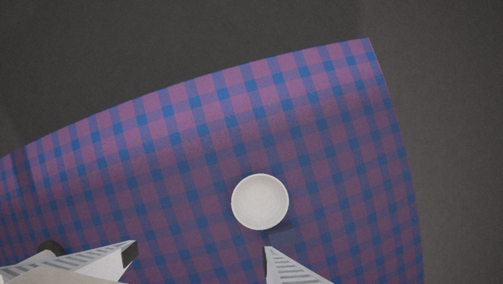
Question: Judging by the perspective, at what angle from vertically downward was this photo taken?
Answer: 4°.

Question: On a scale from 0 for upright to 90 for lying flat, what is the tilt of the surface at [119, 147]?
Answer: 90°.

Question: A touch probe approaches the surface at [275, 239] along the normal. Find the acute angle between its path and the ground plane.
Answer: 90°.

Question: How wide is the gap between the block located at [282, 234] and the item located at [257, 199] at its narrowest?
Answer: 0.3 inches.

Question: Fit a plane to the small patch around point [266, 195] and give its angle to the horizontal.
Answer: 0°.

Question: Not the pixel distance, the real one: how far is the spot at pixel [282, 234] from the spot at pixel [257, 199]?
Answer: 3.0 inches.

